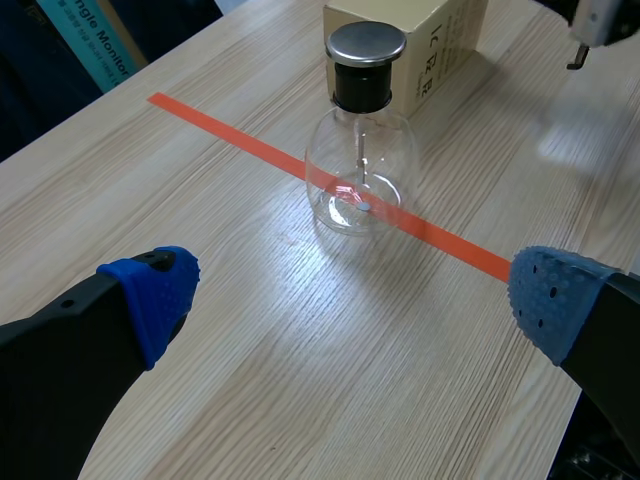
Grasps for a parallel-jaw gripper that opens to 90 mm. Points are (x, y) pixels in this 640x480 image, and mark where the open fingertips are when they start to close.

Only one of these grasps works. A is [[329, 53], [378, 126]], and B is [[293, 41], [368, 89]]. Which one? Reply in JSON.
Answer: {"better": "A", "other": "finger_hits_object"}

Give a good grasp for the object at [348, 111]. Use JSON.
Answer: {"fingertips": [[316, 104], [412, 63]]}

